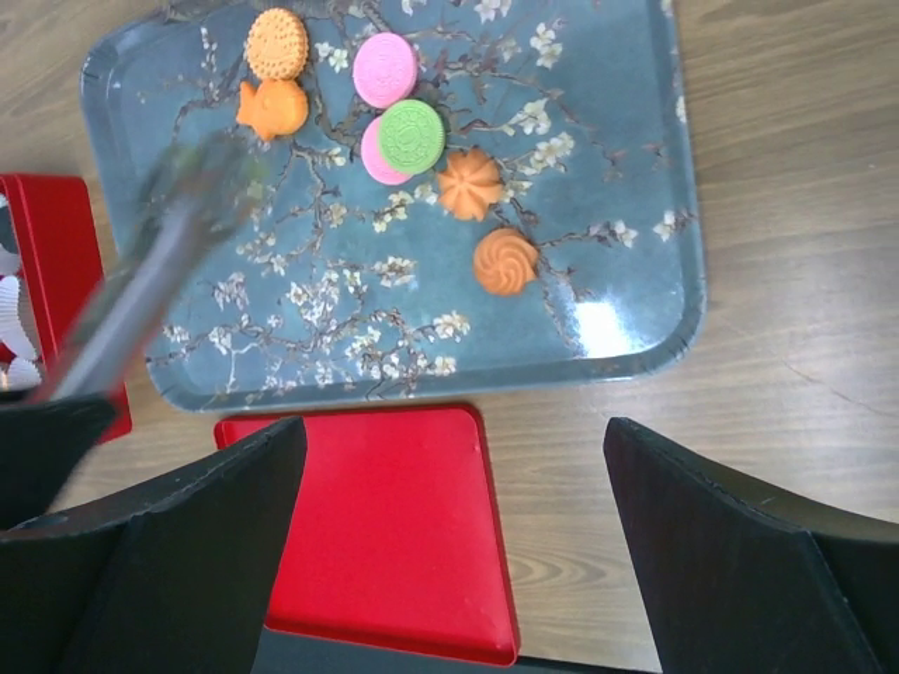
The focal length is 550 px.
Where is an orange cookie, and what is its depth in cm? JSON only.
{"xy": [276, 52], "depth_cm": 36.3}
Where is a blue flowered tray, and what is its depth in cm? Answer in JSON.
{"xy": [347, 298], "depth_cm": 39.8}
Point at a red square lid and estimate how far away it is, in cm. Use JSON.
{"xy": [395, 558], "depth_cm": 43.6}
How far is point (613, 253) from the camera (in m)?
0.32
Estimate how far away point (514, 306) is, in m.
0.35
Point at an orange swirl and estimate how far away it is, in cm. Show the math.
Position in the image: (507, 256)
Opposite edges: (482, 240), (526, 284)
Apparent span = √((526 − 482)² + (284 − 240)²) = 62 px
Real span ≈ 3.8 cm
Distance = focal length × real span / apparent span = 550 × 3.8 / 62 = 33.7 cm
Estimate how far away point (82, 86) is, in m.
0.44
